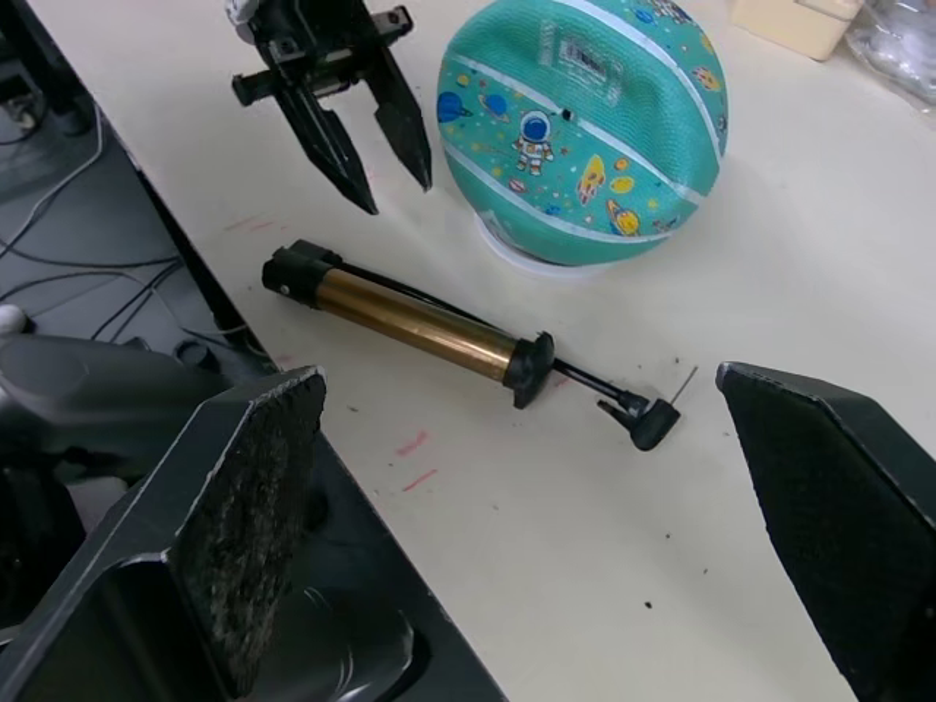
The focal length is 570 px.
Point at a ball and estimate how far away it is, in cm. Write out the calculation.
Pixel: (585, 126)
Opposite edges: (439, 133), (727, 133)
Apparent span = 727 − 439 = 288 px
Physical span ≈ 16.2 cm
Distance from the camera = focal length × physical span ÷ apparent span = 570 × 16.2 ÷ 288 = 32.1 cm
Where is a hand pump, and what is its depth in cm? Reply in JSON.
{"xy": [417, 326], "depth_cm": 33.4}
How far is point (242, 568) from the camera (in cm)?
6.8
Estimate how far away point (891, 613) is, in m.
0.063
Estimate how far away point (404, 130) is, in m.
0.311
